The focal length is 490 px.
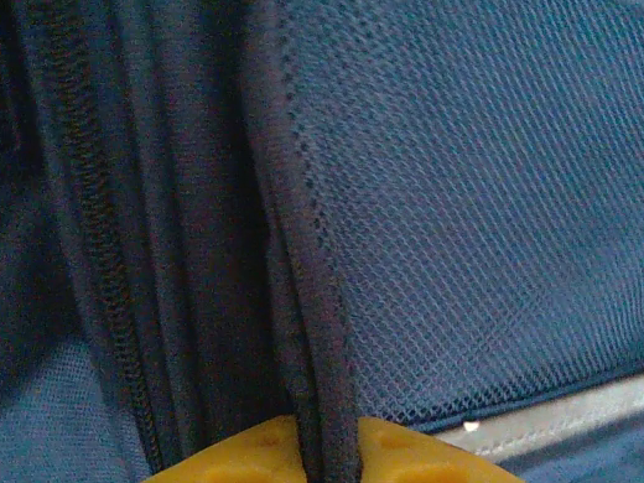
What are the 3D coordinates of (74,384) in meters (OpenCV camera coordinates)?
(-0.053, 0.031, 0.102)

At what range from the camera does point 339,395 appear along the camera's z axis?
7.4 centimetres

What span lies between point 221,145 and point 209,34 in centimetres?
1.7

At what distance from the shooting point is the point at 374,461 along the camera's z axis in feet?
0.24

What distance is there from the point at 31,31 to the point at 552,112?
97 mm

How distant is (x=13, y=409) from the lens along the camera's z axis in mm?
100

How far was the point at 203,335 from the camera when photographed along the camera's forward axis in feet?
0.30

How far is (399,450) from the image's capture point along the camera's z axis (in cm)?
7.5

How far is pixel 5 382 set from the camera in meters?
0.10

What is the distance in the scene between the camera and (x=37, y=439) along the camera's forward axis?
0.336 feet

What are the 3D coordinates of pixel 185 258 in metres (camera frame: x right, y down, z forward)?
(-0.024, 0.003, 0.086)

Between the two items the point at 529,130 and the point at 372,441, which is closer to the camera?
the point at 372,441

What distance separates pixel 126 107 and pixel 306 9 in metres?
0.03

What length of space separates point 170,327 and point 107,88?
0.140ft

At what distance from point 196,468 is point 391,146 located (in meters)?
0.06

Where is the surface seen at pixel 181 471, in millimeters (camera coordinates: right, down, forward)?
(-20, 33, 68)

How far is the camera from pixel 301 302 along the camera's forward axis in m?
0.07

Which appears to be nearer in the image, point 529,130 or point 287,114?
point 287,114

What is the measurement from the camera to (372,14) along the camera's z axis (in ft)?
0.27

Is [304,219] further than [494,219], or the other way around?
[494,219]

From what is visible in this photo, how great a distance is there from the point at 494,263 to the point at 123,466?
0.09 m
